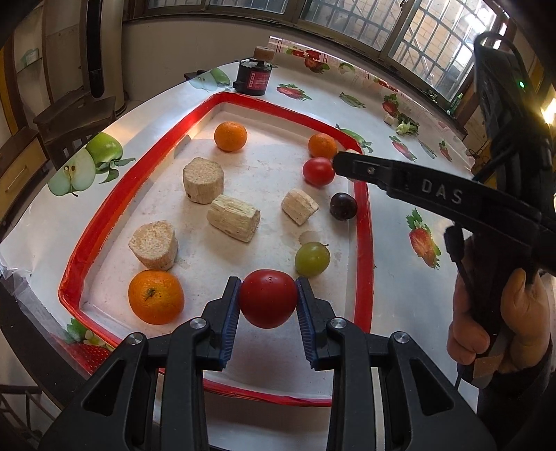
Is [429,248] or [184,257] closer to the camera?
[184,257]

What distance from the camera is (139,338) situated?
0.203ft

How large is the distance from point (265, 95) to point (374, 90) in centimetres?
40.2

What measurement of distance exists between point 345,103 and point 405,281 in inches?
17.19

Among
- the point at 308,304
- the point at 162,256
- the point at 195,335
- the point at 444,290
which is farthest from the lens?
the point at 444,290

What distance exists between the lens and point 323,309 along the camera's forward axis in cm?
8.5

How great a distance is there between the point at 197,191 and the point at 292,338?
130 mm

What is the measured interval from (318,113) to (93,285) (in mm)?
407

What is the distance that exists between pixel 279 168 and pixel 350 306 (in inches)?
6.10

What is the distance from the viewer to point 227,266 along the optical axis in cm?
15.4

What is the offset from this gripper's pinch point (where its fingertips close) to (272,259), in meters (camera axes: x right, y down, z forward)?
(0.005, -0.010, 0.036)

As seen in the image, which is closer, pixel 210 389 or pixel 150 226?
pixel 210 389

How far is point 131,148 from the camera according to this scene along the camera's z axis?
19.0 cm

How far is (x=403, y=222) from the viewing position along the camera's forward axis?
0.241 metres

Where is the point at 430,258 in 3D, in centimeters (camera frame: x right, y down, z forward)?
(21.6, 4.2, 22.1)

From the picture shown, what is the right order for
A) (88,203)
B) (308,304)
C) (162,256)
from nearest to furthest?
(308,304) → (162,256) → (88,203)

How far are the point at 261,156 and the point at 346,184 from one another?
10.6 centimetres

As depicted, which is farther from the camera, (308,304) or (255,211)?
(255,211)

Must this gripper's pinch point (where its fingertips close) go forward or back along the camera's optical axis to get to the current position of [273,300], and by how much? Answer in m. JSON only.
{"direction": "back", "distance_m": 0.030}

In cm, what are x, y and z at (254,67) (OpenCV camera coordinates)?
(-2.1, -26.5, 28.2)

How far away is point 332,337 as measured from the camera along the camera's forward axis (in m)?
0.070

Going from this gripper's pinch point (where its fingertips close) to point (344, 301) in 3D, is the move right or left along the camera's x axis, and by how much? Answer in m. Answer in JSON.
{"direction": "right", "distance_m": 0.064}

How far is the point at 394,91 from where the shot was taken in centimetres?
43.7

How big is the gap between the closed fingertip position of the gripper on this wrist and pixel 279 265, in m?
0.037

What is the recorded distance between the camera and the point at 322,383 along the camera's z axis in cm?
12.1

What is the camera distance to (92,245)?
0.115 metres

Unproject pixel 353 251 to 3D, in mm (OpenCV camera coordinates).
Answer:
(82, 23, 192)
